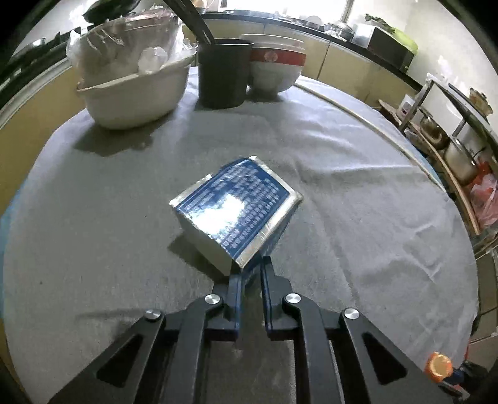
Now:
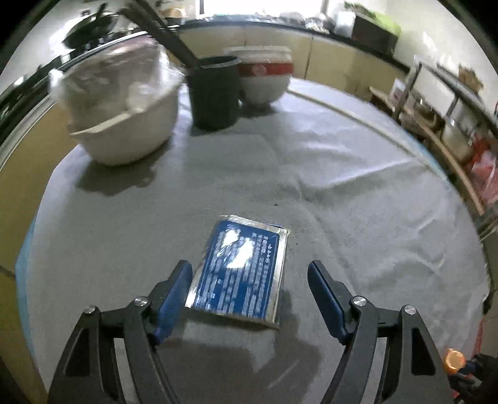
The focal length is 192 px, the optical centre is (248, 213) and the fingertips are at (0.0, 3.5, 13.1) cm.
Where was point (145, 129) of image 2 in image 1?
[151, 94]
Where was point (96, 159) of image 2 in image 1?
[98, 121]
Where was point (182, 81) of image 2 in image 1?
[194, 56]
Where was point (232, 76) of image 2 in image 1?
[243, 57]
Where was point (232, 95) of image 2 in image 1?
[241, 76]
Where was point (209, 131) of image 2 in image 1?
[213, 108]
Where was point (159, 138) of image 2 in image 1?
[163, 107]
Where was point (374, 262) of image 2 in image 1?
[369, 256]
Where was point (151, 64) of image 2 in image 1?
[167, 34]
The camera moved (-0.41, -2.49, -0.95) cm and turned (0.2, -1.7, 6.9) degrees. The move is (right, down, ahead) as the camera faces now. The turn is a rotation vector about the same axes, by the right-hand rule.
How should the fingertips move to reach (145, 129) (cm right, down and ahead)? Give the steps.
Same point in image 1: (151, 94)
Lens distortion: too large to triangulate
Depth ≈ 17.8 cm
Right of the camera ≈ -11.7 cm
Down from the camera ≈ -9.5 cm
Offset = (right, down, depth) - fingertips = (-11.7, -9.5, 17.8) - (0.0, 3.5, 13.1) = (-11.7, -13.0, 4.7) cm
Between the fingers? no
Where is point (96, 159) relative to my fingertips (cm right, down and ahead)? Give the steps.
Same point in image 1: (98, 121)
Lens distortion: too large to triangulate
Depth ≈ 18.9 cm
Right of the camera ≈ -20.3 cm
Down from the camera ≈ -7.3 cm
Offset = (right, down, depth) - fingertips = (-20.3, -7.3, 18.9) - (0.0, 3.5, 13.1) = (-20.3, -10.8, 5.8) cm
Between the fingers? no
